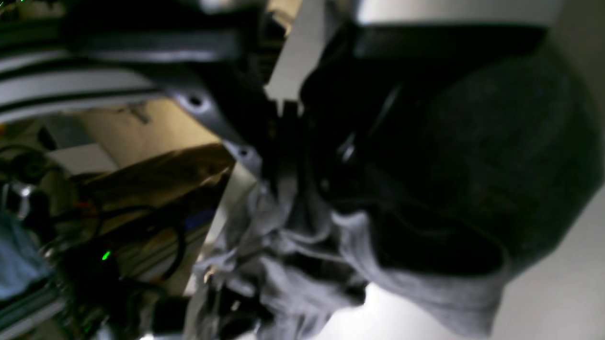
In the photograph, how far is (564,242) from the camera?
0.158 meters

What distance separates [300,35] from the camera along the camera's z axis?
0.218 m

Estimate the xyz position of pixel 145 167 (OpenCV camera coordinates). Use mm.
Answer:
(-569, -10, 921)

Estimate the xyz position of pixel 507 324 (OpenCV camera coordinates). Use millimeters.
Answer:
(156, 117, 194)

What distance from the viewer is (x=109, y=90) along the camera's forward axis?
24.3 cm

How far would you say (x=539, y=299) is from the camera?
17.5 centimetres

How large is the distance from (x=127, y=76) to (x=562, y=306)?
398mm

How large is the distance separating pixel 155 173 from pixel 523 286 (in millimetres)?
1008

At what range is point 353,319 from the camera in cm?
28.6

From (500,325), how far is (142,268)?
2.927ft

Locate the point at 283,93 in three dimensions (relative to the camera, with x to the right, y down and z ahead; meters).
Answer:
(-0.019, -0.078, 0.247)

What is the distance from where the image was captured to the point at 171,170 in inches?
37.29

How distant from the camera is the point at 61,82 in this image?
0.206 meters

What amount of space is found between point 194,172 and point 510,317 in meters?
0.988

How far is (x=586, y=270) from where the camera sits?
153 millimetres

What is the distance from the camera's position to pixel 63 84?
8.23 inches
